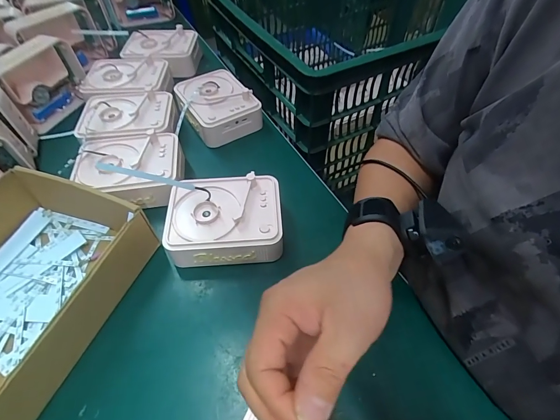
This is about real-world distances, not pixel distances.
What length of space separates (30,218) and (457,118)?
18.92 inches

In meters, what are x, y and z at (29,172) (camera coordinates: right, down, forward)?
(-0.271, -0.040, 0.338)

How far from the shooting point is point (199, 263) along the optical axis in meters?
0.345

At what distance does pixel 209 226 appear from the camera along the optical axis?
339 mm

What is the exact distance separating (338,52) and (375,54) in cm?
55.2

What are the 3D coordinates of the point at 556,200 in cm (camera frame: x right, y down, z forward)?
(17.3, -0.6, 19.6)

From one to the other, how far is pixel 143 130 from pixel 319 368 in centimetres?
38.0

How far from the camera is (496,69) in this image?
8.69 inches

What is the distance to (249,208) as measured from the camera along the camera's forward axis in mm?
348

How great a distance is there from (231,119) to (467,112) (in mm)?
298

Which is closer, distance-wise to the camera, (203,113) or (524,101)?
(524,101)

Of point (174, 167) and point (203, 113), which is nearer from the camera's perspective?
point (174, 167)

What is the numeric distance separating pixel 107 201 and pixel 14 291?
0.136m

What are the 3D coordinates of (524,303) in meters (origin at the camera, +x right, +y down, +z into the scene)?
(0.187, 0.072, 0.239)

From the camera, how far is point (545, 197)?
20.0cm

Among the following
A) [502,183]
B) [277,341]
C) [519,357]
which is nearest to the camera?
[277,341]

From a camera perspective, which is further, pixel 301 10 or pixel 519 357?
pixel 301 10

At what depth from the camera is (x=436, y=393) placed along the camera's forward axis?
294 millimetres

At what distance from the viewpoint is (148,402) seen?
272mm

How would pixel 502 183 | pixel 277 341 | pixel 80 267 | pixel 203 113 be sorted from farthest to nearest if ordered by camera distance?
1. pixel 203 113
2. pixel 80 267
3. pixel 502 183
4. pixel 277 341

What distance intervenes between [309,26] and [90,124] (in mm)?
706

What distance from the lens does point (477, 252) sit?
252mm

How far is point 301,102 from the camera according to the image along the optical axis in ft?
1.703
